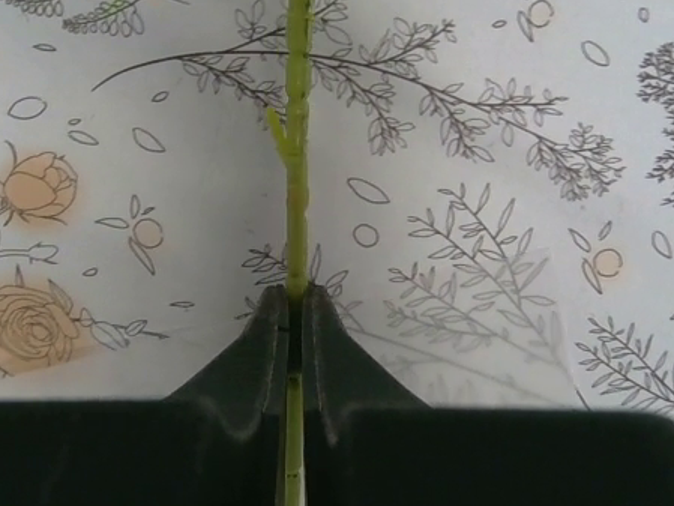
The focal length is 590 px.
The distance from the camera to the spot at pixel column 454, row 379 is 6.3 in.
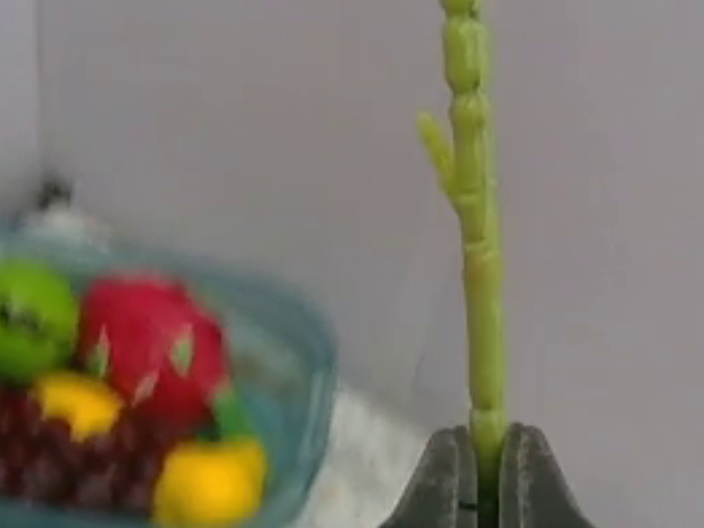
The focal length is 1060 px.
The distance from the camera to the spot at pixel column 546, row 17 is 25.2 in.
